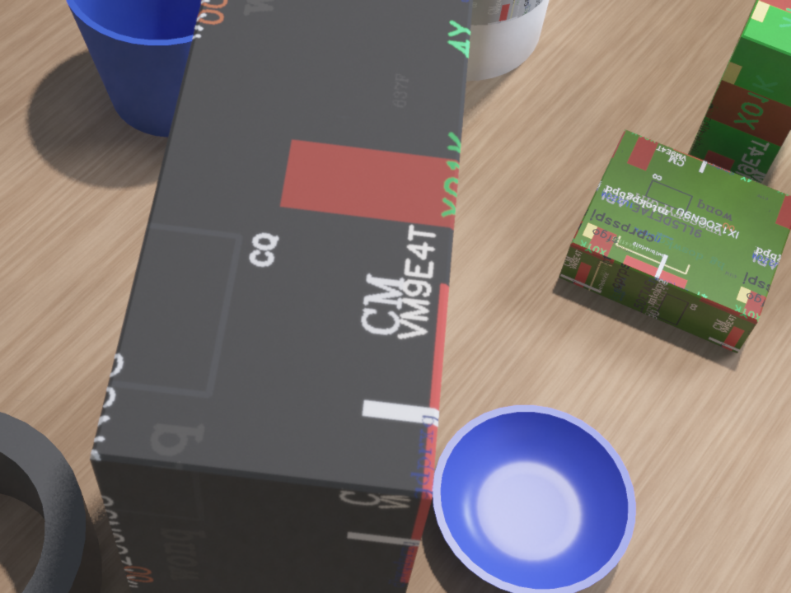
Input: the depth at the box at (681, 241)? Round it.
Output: 55 cm
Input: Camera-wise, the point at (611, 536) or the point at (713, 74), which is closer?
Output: the point at (611, 536)
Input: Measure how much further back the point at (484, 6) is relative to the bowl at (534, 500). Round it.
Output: 8 cm
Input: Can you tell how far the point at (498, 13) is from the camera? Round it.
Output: 59 cm
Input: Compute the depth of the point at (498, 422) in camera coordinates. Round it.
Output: 51 cm
